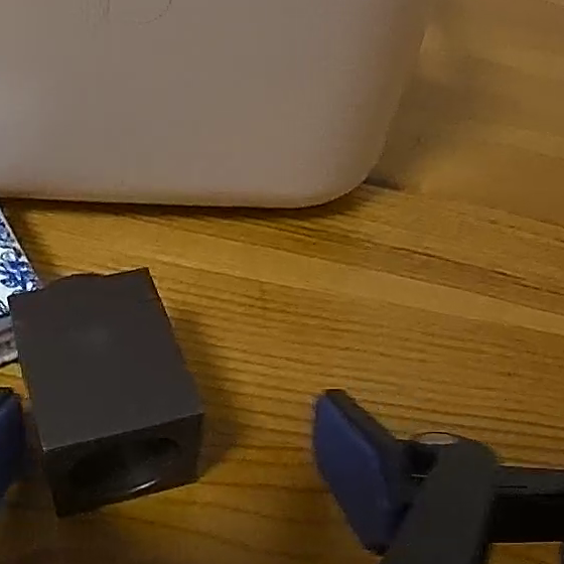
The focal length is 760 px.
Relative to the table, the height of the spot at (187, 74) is 5.7 centimetres.
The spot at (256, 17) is 7.4 centimetres above the table.
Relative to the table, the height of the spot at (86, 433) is 3.2 centimetres.
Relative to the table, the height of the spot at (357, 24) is 7.4 centimetres.
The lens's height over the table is 15.8 centimetres.
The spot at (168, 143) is 3.4 centimetres above the table.
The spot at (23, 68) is 5.7 centimetres above the table.
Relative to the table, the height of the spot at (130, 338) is 3.2 centimetres.
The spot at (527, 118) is 0.0 centimetres above the table.
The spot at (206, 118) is 4.3 centimetres above the table.
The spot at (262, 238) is 0.0 centimetres above the table.
